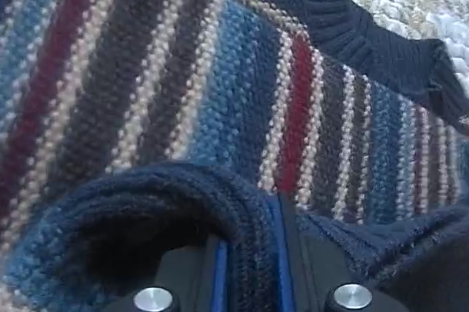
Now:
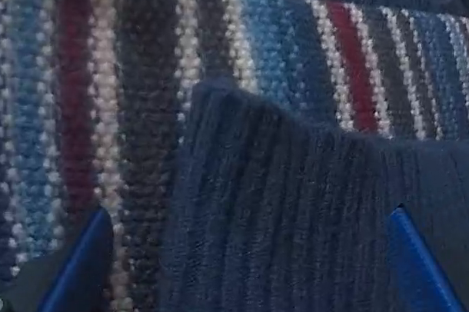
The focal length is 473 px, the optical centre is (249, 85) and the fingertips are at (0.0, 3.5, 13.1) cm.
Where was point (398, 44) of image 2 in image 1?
[348, 97]
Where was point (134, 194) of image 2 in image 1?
[86, 99]
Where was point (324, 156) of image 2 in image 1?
[246, 143]
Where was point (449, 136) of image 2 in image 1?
[373, 194]
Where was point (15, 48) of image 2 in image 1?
out of view
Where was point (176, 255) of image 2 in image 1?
[99, 153]
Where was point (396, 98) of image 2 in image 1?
[329, 136]
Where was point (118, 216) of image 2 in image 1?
[68, 109]
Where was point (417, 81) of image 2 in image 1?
[355, 134]
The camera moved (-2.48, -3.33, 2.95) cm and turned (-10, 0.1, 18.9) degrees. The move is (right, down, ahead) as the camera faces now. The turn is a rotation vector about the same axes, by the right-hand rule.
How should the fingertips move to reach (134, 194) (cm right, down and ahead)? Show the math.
In image 1: (86, 99)
Lens distortion: small
Corrected for the turn = (86, 99) rotated by (10, -0.1, -18.9) degrees = (85, 70)
Shift in y = 70 − 194 = -124 px
Pixels from centre = 70 − 85 = -15 px
Depth = (focal length × move down − pixels from centre × move ahead) ÷ shift = (473 × (-3.33) − (-15) × 2.95) ÷ (-124) = (-1575.09 − (-44.25)) ÷ (-124) = -1530.84 ÷ (-124) = 12.3 cm
Right of the camera ≈ -3.1 cm
Down from the camera ≈ 3.0 cm
Offset = (right, down, depth) − fingertips = (-3.1, 3.0, 12.3) − (0.0, 3.5, 13.1) = (-3.1, -0.5, -0.8) cm
Between the fingers? maybe
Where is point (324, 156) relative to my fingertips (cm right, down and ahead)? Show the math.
In image 1: (246, 143)
Lens distortion: small
Corrected for the turn = (246, 143) rotated by (10, -0.1, -18.9) degrees = (251, 60)
Shift in y = 60 − 156 = -96 px
Pixels from centre = 60 − 85 = -25 px
Depth = (focal length × move down − pixels from centre × move ahead) ÷ shift = (473 × (-3.33) − (-25) × 2.95) ÷ (-96) = (-1575.09 − (-73.75)) ÷ (-96) = -1501.34 ÷ (-96) = 15.6 cm
Right of the camera = (x − centre x) × depth ÷ focal length = (324 − 249) × 15.6 ÷ 473 = 2.5 cm
Down from the camera = (y − centre y) × depth ÷ focal length = (156 − 85) × 15.6 ÷ 473 = 2.3 cm
Offset = (right, down, depth) − fingertips = (2.5, 2.3, 15.6) − (0.0, 3.5, 13.1) = (2.5, -1.2, 2.5) cm
Between the fingers? no
